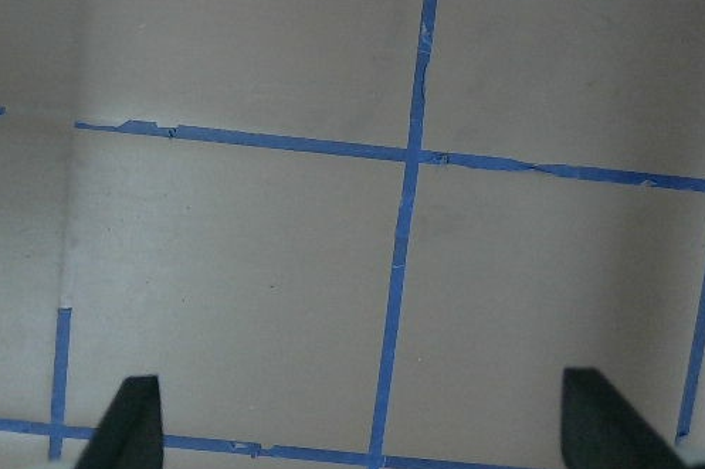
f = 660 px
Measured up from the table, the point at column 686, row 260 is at 0.000m.
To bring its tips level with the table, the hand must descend 0.332m.
